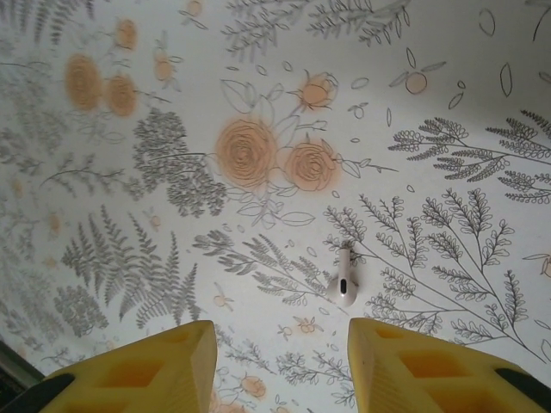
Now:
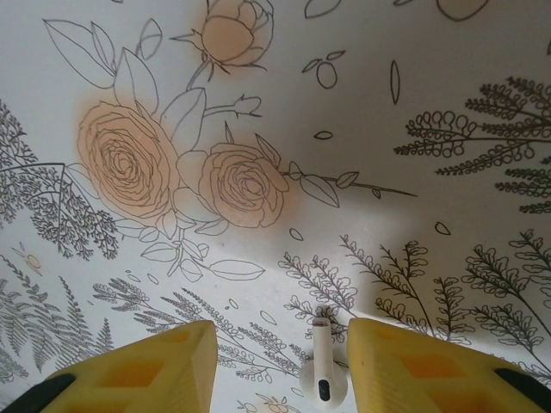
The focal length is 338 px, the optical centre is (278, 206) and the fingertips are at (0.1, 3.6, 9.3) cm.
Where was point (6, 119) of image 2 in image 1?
[177, 127]
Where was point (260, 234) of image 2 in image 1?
[315, 194]
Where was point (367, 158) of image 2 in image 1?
[375, 152]
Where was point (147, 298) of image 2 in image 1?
[232, 244]
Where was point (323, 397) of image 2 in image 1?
[342, 291]
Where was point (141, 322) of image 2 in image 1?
[222, 263]
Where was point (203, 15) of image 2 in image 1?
[305, 83]
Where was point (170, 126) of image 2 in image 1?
[276, 134]
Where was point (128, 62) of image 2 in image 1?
[261, 101]
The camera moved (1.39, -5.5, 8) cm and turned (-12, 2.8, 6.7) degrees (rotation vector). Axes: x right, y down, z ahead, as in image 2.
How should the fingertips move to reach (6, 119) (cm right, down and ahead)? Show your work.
Same point in image 1: (177, 127)
Lens distortion: small
Without the rotation = (177, 127) rotated by (12, -2.8, -6.7) degrees = (137, 60)
Shift in x = 137 − 6 = 131 px
Pixels from centre = 137 − 278 = -141 px
Depth = (focal length × move right − pixels from centre × move ahead) / shift = (338 × 1.39 − (-141) × 8) / 131 = (469.82 − (-1128)) / 131 = 1597.82 / 131 = 12.2 cm
Right of the camera ≈ -10.0 cm
Down from the camera ≈ -3.2 cm
Offset = (right, down, depth) − fingertips = (-10.0, -3.2, 12.2) − (0.1, 3.6, 9.3) = (-10.1, -6.8, 2.9) cm
If I closed now, would that point be between the fingertips? no
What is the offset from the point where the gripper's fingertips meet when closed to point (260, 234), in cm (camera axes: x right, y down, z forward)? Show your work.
Same point in image 1: (315, 194)
Lens distortion: small
Without the rotation = (315, 194) rotated by (12, -2.8, -6.7) degrees = (293, 118)
Shift in y = 118 − 234 = -116 px
Pixels from centre = 118 − 206 = -88 px
Depth = (focal length × move down − pixels from centre × move ahead) / shift = (338 × (-5.5) − (-88) × 8) / (-116) = (-1859 − (-704)) / (-116) = -1155 / (-116) = 10.0 cm
Right of the camera = (x − centre x) × depth / focal length = (260 − 278) × 10.0 / 338 = -0.5 cm
Down from the camera = (y − centre y) × depth / focal length = (234 − 206) × 10.0 / 338 = 0.8 cm
Offset = (right, down, depth) − fingertips = (-0.5, 0.8, 10.0) − (0.1, 3.6, 9.3) = (-0.6, -2.8, 0.7) cm
If I closed now, would that point be between the fingertips? no
